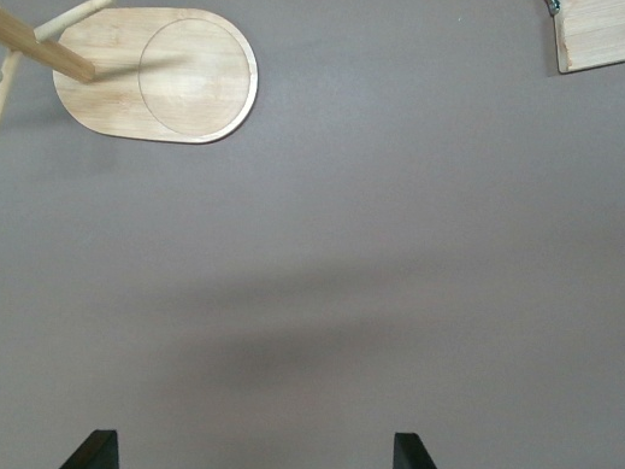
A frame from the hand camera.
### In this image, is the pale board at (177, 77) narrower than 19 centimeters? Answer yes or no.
Yes.

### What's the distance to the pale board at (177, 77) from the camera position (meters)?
It's roughly 0.497 meters from the lens.

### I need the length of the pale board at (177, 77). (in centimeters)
Best guess, 21.7 centimeters.

